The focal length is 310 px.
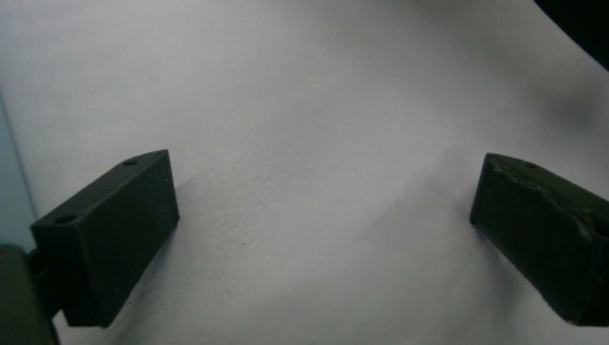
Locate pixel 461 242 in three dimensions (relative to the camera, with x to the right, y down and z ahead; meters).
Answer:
(0.049, 0.022, 0.097)

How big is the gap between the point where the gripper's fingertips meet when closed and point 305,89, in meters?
0.04

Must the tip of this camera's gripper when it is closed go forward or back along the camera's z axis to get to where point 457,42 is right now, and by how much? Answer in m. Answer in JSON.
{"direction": "forward", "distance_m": 0.020}

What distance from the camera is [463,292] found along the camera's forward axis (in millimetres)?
91

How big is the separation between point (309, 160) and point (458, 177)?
0.168 feet

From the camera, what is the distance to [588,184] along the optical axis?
0.11m

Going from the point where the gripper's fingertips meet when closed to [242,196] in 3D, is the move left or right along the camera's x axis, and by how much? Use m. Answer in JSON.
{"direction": "left", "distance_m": 0.030}

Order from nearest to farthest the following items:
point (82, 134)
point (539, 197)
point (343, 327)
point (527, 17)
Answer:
1. point (539, 197)
2. point (343, 327)
3. point (82, 134)
4. point (527, 17)

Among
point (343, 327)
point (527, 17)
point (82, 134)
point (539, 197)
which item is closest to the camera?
point (539, 197)

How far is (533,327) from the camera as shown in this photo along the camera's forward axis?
0.09 meters

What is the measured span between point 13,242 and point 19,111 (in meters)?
0.05

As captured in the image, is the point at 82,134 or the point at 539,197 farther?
the point at 82,134

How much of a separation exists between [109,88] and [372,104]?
0.10 meters

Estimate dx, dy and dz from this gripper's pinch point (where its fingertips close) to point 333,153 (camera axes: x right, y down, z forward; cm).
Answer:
(0.0, -0.9, -0.4)

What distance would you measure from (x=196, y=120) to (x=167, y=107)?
0.01 m

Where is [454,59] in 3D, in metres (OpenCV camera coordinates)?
(0.062, -0.047, 0.128)

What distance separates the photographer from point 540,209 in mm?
65

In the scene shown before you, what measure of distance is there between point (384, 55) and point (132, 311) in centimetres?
12.5

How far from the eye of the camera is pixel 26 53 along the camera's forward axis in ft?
0.39

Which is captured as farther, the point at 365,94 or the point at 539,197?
the point at 365,94

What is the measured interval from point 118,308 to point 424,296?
0.08 metres

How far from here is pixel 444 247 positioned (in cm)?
9.6

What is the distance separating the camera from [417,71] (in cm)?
12.5

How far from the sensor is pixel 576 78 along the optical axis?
12.7cm

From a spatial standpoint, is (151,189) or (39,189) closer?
(151,189)

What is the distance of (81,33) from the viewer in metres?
0.12

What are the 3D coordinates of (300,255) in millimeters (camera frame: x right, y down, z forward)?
(-1, 25, 93)
